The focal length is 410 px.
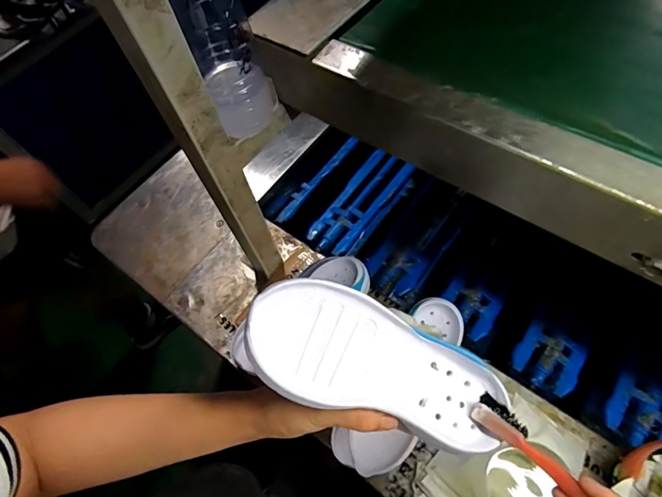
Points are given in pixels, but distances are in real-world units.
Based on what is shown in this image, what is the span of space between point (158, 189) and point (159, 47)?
1.742 feet

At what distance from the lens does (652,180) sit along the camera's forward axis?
29.6 centimetres

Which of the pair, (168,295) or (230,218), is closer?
(230,218)

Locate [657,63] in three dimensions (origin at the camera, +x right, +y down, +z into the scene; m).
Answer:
(0.285, -0.162, 0.357)

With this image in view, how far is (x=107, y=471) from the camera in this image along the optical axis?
341 mm

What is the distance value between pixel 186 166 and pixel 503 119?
0.68 meters

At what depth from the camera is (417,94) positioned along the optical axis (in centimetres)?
36.1

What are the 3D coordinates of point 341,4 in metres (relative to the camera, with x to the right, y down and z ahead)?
(0.011, -0.252, 0.421)

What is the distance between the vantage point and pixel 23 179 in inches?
26.89

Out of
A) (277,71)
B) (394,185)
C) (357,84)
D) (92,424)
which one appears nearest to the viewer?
(92,424)

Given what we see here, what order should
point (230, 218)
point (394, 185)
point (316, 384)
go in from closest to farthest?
point (316, 384), point (230, 218), point (394, 185)

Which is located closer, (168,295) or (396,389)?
(396,389)

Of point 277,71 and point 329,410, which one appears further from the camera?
point 277,71

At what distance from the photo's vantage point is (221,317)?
0.68 m

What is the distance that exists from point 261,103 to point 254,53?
0.05 metres

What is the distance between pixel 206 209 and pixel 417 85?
544 millimetres

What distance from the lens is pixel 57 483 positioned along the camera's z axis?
1.073ft

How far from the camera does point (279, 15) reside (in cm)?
43.2

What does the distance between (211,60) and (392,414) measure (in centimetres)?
39.7

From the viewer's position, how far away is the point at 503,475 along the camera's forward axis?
1.577 feet

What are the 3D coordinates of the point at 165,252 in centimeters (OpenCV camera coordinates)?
(-30.8, 0.7, 76.0)

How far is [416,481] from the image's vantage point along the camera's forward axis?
0.53 m

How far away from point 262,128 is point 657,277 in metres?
0.40
